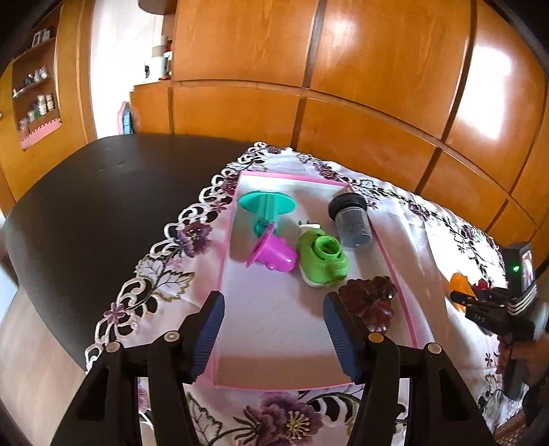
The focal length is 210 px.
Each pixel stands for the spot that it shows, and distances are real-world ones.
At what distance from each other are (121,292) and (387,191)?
513 mm

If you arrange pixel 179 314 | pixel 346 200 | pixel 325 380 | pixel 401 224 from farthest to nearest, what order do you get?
pixel 401 224
pixel 346 200
pixel 179 314
pixel 325 380

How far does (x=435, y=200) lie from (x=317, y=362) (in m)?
0.597

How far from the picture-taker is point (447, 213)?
1.378 ft

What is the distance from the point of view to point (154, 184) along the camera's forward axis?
0.331 metres

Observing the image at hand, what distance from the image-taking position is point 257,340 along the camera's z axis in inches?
6.84

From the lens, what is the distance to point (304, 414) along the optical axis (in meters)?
0.131

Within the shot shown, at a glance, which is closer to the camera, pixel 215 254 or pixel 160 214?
pixel 215 254

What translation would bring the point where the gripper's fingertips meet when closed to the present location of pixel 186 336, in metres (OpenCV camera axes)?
(-0.035, 0.005, -0.056)

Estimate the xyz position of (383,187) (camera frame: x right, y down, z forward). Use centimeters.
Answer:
(25.2, -11.9, 42.5)

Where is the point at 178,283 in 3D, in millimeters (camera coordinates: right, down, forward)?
(-99, 47, 205)

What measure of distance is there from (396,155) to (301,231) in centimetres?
40.7

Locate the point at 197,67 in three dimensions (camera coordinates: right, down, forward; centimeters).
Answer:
(-19.9, -45.6, 39.0)

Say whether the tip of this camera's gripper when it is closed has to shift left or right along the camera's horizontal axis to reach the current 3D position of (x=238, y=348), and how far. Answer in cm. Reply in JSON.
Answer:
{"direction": "left", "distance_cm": 2.9}

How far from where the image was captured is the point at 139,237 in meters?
0.242

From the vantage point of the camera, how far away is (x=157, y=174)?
0.358 m

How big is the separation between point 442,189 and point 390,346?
0.623 m

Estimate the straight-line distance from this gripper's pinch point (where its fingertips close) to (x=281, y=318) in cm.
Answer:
7.4

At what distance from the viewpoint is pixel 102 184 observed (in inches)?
12.72

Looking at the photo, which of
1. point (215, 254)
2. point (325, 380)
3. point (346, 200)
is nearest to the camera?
point (325, 380)

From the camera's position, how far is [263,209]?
251 millimetres

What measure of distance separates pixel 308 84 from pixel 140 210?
0.441 m

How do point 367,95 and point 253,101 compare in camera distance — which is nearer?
point 367,95

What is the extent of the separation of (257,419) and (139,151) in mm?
591

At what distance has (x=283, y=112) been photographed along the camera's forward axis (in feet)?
1.481

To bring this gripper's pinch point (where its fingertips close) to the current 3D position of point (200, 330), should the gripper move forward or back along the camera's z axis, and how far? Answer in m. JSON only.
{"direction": "back", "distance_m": 0.052}

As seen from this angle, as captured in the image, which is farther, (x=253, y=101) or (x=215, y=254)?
(x=253, y=101)
